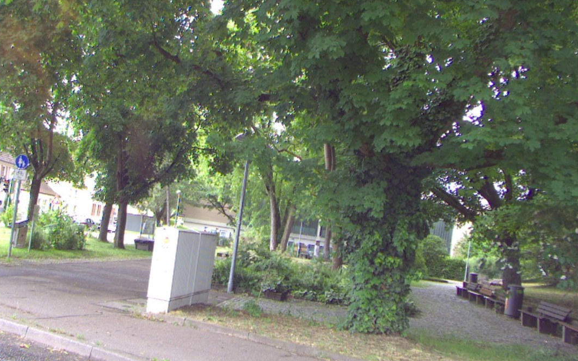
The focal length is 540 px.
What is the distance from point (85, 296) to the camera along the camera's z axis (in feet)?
30.4

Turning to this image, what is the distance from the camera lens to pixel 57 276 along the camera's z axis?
38.9ft

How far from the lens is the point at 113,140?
26257 mm

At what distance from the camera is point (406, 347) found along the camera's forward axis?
8.14m

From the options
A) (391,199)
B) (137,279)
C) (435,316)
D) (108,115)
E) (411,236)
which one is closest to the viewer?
(411,236)

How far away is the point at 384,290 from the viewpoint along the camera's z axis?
878 cm

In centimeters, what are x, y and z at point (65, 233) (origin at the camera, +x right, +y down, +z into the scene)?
(-897, 204, 2042)

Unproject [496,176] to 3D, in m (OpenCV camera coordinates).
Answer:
(3.25, -0.03, 9.20)

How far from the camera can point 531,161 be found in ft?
22.4

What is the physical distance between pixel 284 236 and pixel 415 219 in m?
33.9

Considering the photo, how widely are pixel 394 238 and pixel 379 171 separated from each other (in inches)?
44.4

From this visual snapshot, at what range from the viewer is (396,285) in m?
8.77

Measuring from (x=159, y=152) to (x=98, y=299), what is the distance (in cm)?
1563

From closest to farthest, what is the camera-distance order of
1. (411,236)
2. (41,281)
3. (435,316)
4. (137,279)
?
1. (411,236)
2. (41,281)
3. (137,279)
4. (435,316)

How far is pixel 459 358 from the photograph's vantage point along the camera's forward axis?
8.33 meters

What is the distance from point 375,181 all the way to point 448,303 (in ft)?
47.5

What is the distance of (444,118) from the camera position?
28.5 ft

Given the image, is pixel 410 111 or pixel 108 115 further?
pixel 108 115

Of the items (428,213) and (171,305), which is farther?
(428,213)

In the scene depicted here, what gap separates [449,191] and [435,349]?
1013 inches

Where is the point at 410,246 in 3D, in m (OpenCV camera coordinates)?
(1.72, 0.94, 8.07)

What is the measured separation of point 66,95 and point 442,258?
3286cm

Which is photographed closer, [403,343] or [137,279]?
[403,343]
